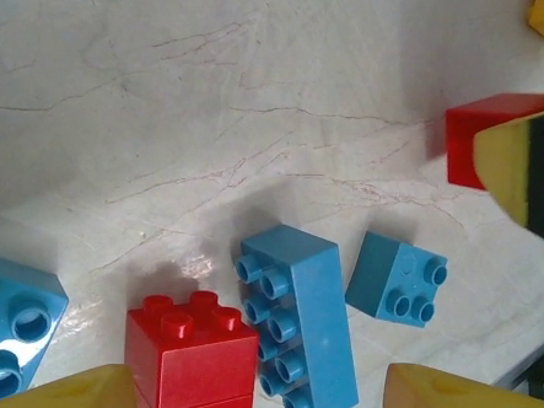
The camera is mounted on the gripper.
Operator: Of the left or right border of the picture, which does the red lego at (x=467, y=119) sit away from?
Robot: left
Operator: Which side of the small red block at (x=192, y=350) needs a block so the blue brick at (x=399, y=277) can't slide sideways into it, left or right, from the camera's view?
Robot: right
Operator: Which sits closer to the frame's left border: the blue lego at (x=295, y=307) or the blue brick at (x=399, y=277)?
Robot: the blue lego
